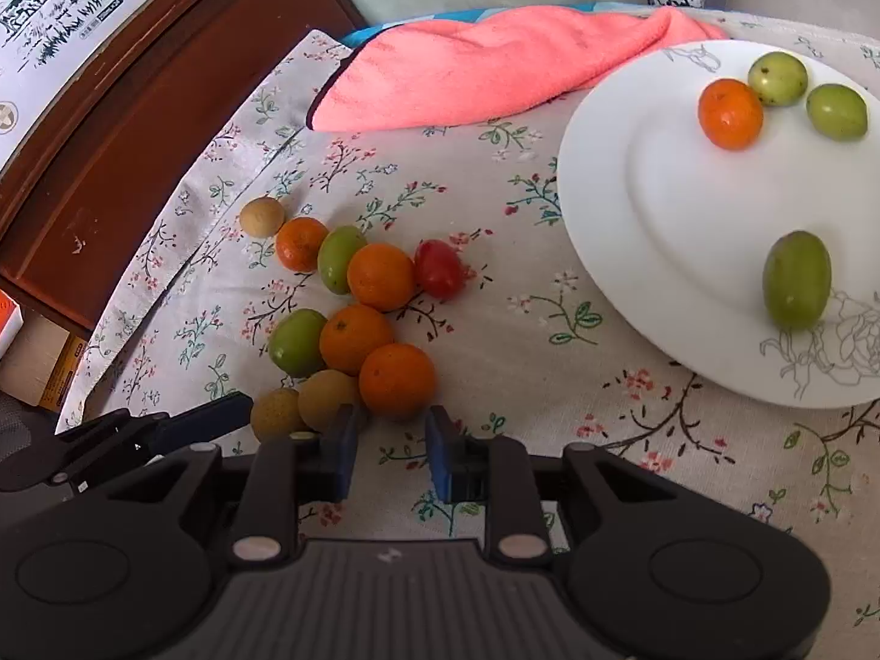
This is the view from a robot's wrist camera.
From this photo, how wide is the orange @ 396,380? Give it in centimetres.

3 centimetres

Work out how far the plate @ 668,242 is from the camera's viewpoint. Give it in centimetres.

15 centimetres

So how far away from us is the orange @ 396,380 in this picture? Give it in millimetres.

165 millimetres

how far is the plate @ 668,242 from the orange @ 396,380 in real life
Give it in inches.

5 inches

